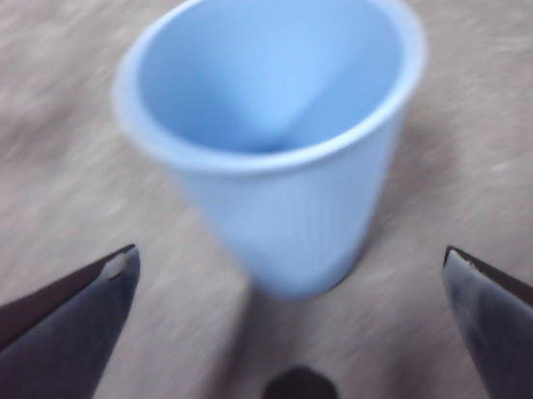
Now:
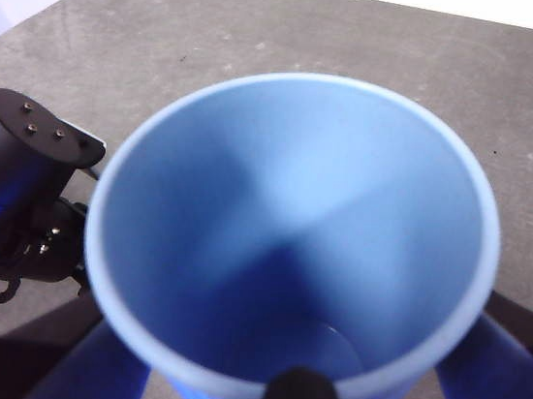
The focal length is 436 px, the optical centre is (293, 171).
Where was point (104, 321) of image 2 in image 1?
on the gripper
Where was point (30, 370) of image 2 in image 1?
on the gripper
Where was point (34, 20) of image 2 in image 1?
out of view
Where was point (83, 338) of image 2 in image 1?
on the gripper
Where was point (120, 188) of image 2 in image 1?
on the gripper
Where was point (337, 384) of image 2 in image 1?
on the gripper
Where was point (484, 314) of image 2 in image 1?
on the gripper
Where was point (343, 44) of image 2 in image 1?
out of view
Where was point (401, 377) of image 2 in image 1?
on the gripper
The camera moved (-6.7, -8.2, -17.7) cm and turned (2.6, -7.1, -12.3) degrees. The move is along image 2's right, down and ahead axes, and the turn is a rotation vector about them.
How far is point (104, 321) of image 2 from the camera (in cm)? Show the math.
Match in image 1: it moves with the camera, so can't triangulate
Depth by eye: about 8.2 cm
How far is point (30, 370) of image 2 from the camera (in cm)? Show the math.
Match in image 1: it moves with the camera, so can't triangulate
Depth by eye: about 6.5 cm
